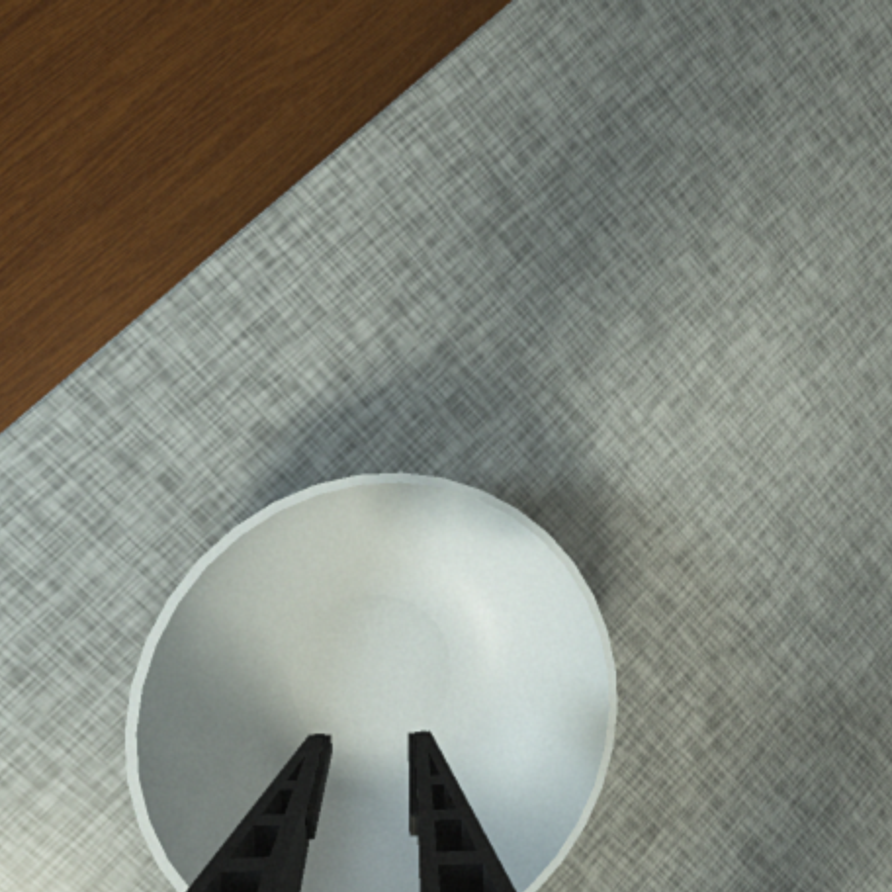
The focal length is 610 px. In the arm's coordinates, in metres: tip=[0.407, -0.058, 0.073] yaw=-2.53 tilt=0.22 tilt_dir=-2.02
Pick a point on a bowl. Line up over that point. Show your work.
Bowl: pixel (368, 668)
Where the gripper would land: (343, 652)
Gap right in the image ≈ 0.009 m
Gap up in the image ≈ -0.006 m
Image right, in the arm's axes = (cos(yaw), sin(yaw)) = (cos(-2.53), sin(-2.53)) = (-0.819, -0.574)
Image up, in the arm's axes = (-sin(yaw), cos(yaw)) = (0.574, -0.819)
Move = gap right × image right + gap up × image up = 0.009 × (-0.819, -0.574) + (-0.006) × (0.574, -0.819) = (-0.011, 0.000) m
New position = tip + move = (0.407, -0.058) + (-0.011, 0.000) = (0.396, -0.058) m
Length of the move = √((-0.011)² + 0.000²) = 0.011 m
Lined up to begin with (within 0.02 m)? 0.011 < 0.02, so yes
